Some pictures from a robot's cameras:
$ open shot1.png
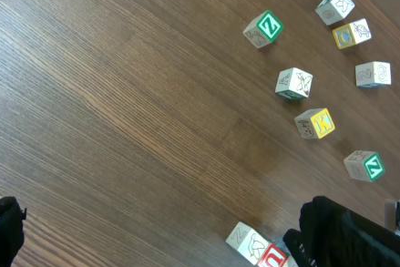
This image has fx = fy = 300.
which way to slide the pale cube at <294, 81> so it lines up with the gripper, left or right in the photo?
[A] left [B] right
A
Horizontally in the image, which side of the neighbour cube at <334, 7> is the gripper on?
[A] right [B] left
B
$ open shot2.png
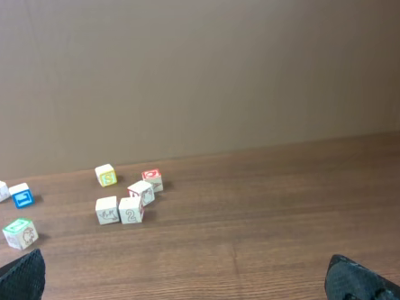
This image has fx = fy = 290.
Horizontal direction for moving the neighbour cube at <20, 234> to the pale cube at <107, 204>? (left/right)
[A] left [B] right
B
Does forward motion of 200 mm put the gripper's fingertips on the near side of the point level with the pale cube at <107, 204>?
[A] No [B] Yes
B
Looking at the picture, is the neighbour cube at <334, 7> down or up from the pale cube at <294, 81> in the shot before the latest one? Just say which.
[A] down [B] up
B
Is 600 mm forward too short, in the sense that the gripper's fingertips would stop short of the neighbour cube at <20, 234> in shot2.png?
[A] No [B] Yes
A
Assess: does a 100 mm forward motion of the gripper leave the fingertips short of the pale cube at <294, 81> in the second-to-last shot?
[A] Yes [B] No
A
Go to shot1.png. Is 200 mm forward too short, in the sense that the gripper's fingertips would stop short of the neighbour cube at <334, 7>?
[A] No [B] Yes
B
